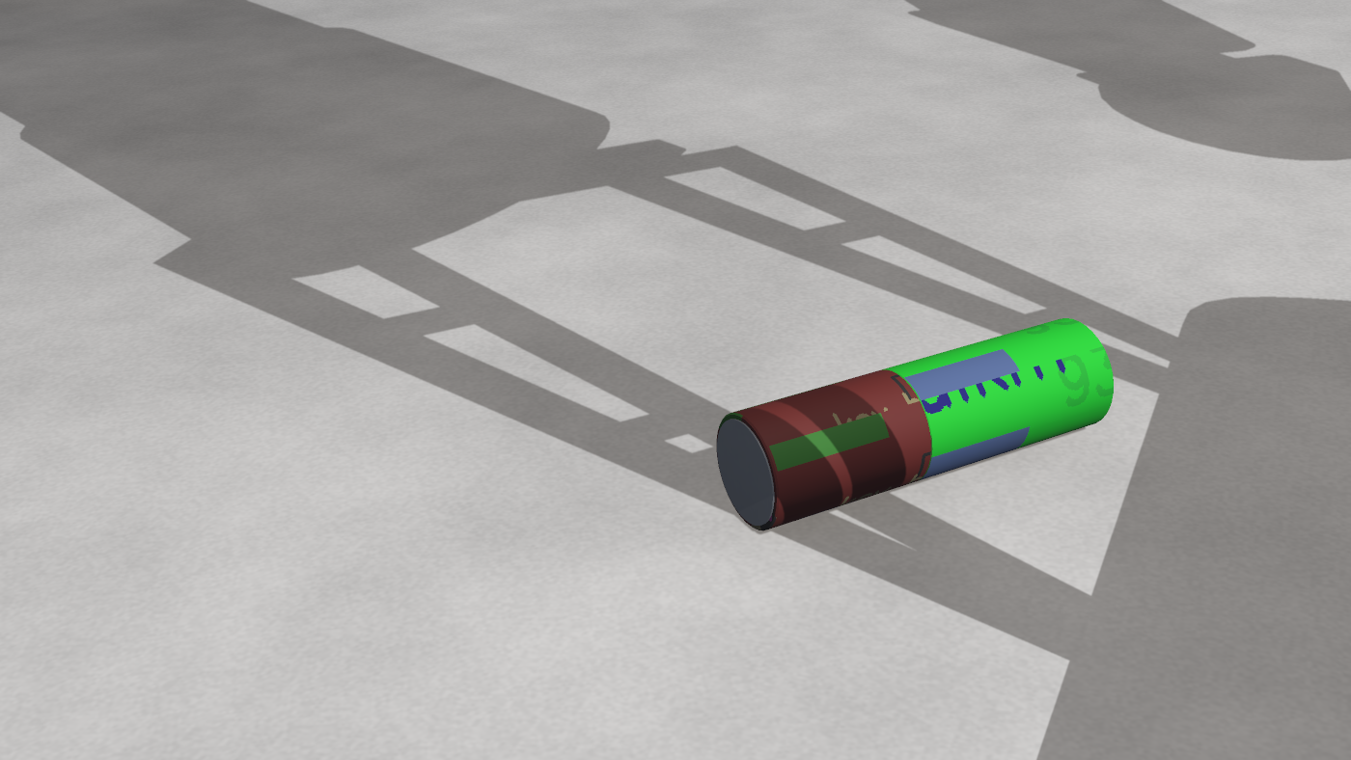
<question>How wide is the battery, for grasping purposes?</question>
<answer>0.5 inches.</answer>
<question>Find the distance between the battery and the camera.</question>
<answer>7.3 inches.</answer>
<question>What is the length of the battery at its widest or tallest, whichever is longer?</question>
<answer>2.0 inches.</answer>
